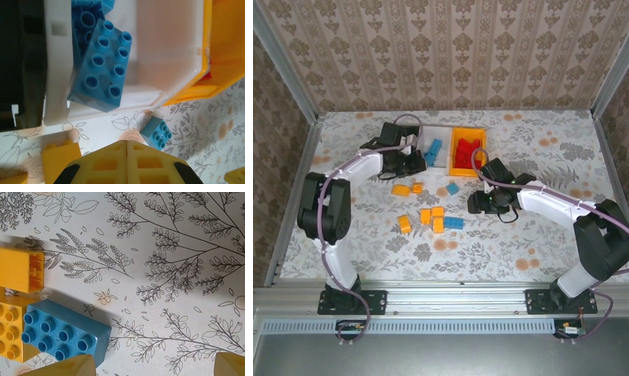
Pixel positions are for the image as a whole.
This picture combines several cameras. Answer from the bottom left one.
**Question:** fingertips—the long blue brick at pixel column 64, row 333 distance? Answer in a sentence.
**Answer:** The Euclidean distance from the gripper fingertips to the long blue brick at pixel column 64, row 333 is 3 inches.

